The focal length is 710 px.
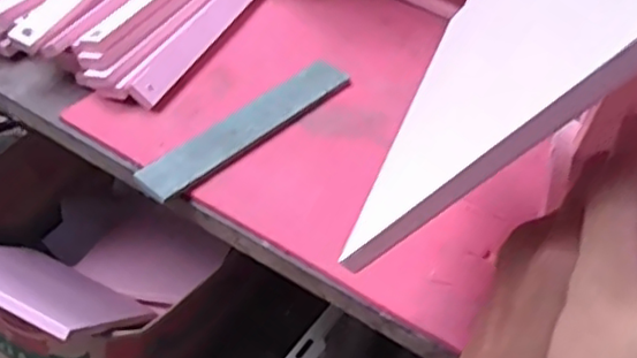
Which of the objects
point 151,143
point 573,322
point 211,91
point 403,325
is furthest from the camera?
point 211,91

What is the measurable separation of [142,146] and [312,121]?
0.116 metres

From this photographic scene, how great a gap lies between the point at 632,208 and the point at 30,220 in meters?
0.655

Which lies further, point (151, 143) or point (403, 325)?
point (151, 143)

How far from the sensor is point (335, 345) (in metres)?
0.713

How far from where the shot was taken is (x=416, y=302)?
40.1 cm

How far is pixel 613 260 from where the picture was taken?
9.35 inches

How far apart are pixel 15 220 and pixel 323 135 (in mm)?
410

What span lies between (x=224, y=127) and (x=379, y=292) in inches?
6.14

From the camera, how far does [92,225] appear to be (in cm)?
81.9

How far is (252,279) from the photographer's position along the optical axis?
0.704 m

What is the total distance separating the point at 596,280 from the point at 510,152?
5.0 cm

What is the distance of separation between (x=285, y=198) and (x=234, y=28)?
167 mm

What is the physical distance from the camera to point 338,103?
50.4 cm

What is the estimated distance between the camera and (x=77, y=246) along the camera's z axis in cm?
80.4

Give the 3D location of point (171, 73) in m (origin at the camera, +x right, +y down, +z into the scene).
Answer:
(-0.104, -0.074, 0.497)

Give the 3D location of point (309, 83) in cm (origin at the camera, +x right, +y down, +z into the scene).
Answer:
(-0.7, -6.5, 50.0)

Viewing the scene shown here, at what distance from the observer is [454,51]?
1.389ft

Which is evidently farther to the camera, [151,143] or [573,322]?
[151,143]

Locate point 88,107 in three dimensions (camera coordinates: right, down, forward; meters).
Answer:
(-0.156, -0.048, 0.473)

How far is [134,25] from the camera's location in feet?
1.639

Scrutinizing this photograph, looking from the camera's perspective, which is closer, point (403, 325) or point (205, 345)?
point (403, 325)

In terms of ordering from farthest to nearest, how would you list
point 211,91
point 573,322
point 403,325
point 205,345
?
1. point 205,345
2. point 211,91
3. point 403,325
4. point 573,322
